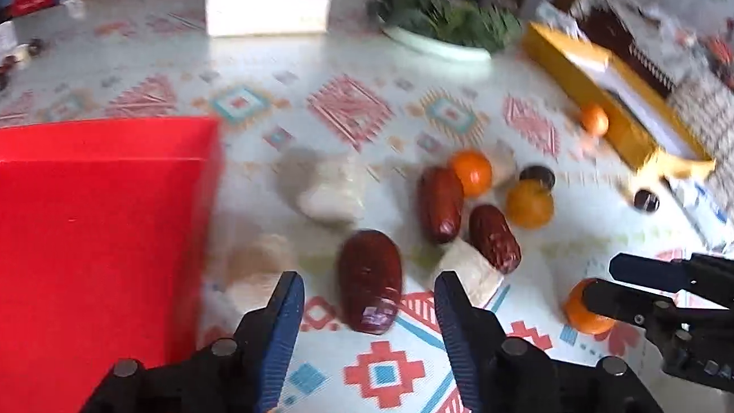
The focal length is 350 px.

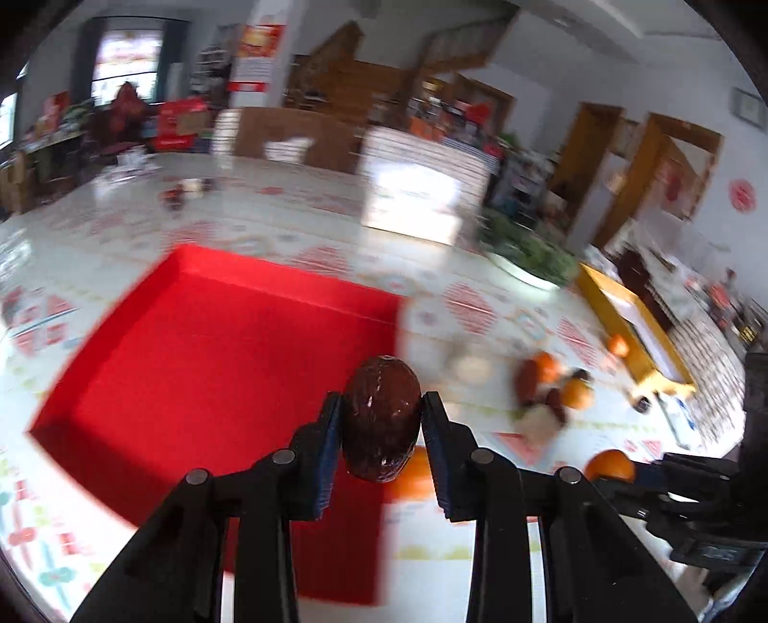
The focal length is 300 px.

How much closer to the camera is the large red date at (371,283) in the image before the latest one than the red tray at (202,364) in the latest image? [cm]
4.5 cm.
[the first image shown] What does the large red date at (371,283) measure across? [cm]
3.1 cm.
